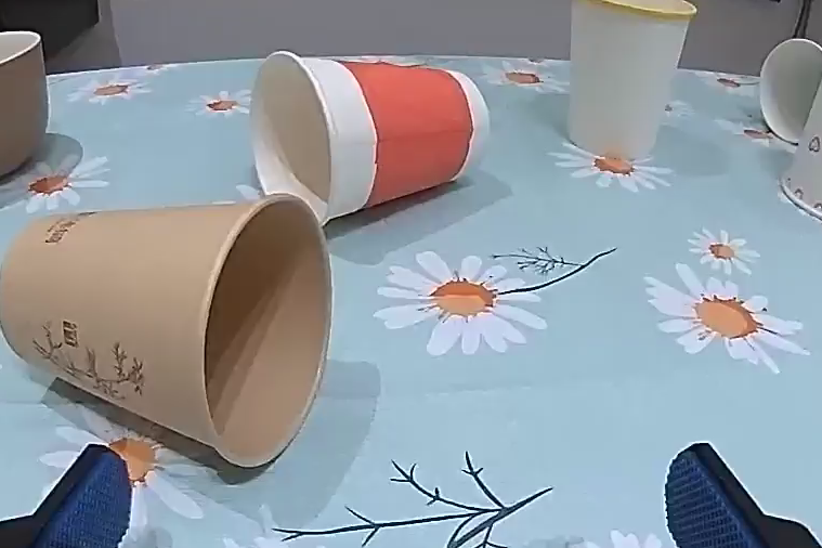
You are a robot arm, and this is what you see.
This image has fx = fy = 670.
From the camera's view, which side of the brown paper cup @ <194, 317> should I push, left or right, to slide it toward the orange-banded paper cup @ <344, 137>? left
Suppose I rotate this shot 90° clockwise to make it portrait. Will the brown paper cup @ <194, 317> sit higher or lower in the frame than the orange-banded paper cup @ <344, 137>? higher
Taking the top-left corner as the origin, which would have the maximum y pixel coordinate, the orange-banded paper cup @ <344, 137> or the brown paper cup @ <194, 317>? the brown paper cup
